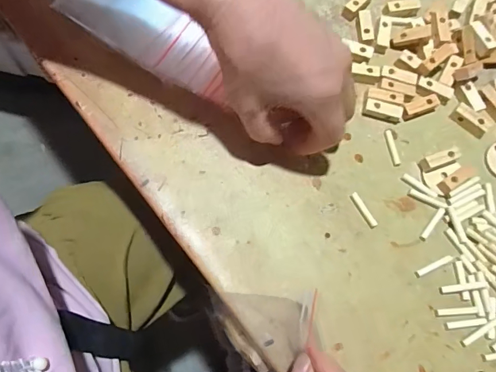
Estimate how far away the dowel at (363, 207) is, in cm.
33.0
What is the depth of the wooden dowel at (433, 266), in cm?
31.9
